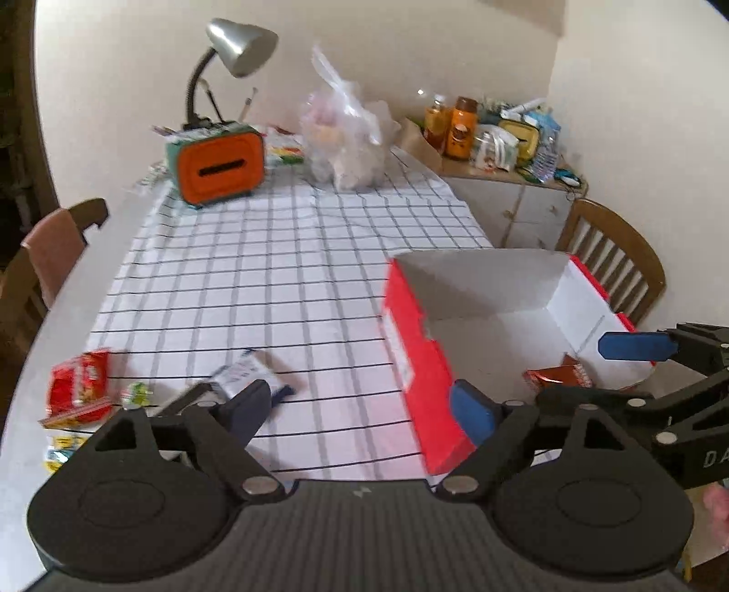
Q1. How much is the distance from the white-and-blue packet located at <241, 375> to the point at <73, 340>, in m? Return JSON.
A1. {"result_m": 0.282}

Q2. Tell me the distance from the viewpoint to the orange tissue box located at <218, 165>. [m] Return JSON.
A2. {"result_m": 0.590}

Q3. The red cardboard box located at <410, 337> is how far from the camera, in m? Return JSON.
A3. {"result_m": 0.331}

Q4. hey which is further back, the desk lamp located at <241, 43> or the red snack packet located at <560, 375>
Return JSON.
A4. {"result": "desk lamp"}

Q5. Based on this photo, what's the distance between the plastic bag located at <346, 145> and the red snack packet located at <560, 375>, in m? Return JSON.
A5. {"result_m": 0.573}

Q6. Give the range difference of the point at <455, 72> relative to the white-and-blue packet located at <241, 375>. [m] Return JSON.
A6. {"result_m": 0.583}

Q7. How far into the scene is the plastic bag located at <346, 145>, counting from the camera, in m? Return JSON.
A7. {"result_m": 0.646}

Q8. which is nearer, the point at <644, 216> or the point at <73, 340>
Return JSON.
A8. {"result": "point at <73, 340>"}

